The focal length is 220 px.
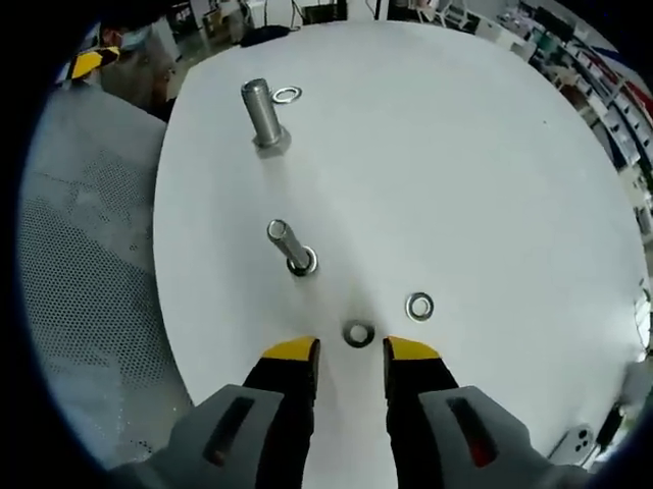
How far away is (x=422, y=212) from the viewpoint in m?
0.153

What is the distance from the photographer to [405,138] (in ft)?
0.580

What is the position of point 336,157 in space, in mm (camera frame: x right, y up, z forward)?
(-4, 72, 169)

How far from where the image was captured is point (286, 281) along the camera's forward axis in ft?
0.454

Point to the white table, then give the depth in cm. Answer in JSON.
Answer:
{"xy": [480, 173], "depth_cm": 16.6}

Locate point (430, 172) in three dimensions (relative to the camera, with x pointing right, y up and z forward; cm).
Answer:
(7.5, 6.1, 16.4)

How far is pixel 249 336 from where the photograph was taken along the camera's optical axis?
0.416 feet

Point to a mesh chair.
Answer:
(82,265)

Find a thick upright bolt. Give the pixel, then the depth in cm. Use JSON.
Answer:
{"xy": [263, 112], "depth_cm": 12.9}

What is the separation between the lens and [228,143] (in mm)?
180

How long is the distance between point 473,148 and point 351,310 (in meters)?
0.197

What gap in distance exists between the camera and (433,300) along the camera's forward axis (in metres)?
0.134

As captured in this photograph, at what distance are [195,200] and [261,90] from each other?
0.112 meters

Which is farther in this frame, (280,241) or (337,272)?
(337,272)

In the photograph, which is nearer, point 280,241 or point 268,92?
point 280,241

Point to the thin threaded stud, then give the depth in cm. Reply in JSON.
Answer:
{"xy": [290, 246], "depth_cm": 9.4}

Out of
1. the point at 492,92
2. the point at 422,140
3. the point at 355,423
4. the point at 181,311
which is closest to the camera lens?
the point at 355,423

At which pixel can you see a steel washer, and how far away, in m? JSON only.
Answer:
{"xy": [358, 332], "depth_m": 0.128}

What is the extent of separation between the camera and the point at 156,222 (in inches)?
6.10

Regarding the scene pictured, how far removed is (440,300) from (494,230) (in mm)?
80

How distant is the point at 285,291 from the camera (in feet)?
0.447

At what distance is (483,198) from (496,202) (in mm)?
16
